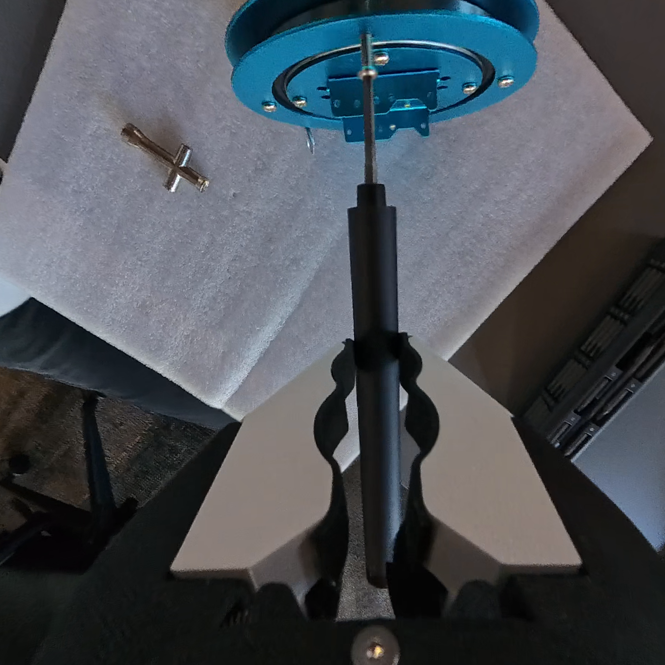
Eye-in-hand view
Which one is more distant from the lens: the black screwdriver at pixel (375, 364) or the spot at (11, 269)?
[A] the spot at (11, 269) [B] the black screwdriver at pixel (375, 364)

[A]

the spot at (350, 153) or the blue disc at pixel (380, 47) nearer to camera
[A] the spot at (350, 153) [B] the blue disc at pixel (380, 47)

[B]

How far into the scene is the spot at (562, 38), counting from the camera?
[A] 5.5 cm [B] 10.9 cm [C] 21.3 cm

[C]

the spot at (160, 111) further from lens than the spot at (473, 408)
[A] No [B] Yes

[B]

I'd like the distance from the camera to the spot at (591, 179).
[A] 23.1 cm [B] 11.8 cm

[A]

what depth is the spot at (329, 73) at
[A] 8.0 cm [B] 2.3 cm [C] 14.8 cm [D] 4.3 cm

[C]

